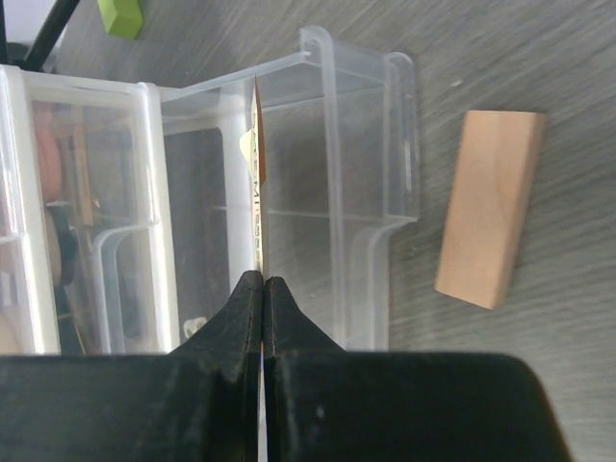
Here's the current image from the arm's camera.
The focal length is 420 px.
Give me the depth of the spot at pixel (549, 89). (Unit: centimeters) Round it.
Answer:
16
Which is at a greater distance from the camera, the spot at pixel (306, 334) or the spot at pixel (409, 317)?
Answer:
spot at pixel (409, 317)
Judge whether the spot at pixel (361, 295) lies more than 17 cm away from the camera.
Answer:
yes
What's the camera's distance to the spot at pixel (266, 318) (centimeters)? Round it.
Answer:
10
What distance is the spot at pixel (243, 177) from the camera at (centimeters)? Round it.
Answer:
26
